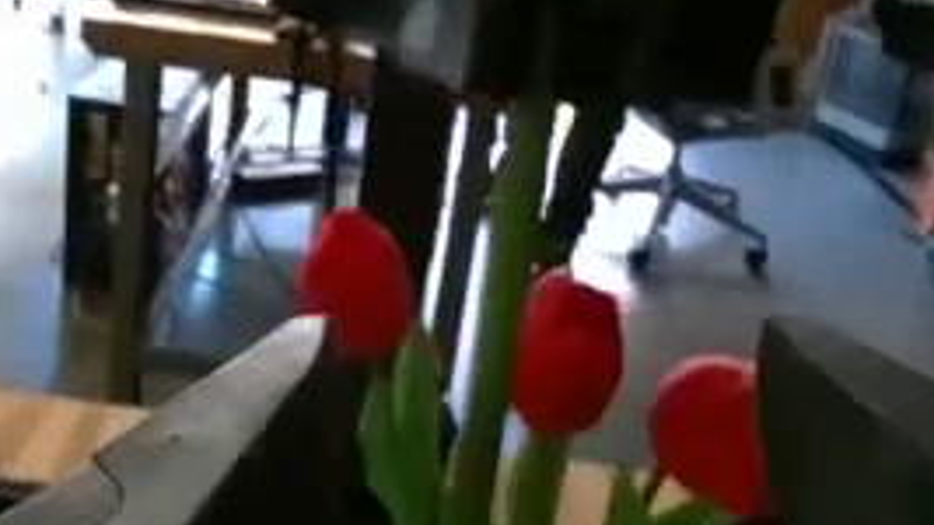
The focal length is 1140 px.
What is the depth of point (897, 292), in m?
3.520
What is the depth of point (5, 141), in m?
3.516
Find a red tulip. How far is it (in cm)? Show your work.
Pixel: (568, 323)
Endpoints: (559, 431), (580, 286)
Size in the image = √((580 - 559)² + (431 - 286)²) = 147 px
Real size ≈ 3.9 cm
Distance from the camera = focal length · real size / size in the image = 1140 · 3.9 / 147 = 30.2 cm
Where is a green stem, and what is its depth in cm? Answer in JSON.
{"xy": [508, 271], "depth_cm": 13.8}
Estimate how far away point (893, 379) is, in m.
0.088
